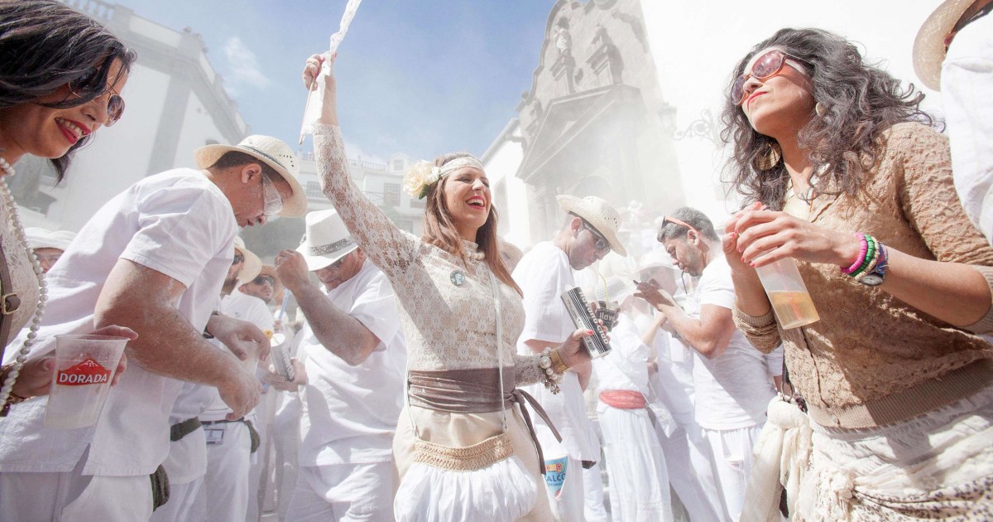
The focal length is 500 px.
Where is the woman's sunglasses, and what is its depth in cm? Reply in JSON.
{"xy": [760, 71], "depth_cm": 82.1}
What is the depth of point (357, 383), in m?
1.27
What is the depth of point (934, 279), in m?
0.58
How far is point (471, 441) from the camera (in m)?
0.78
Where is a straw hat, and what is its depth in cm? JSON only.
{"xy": [268, 157], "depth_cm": 118.8}
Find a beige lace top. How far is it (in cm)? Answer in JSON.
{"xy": [427, 280], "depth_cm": 87.6}
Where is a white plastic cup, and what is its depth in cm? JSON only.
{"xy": [81, 379], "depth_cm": 69.9}
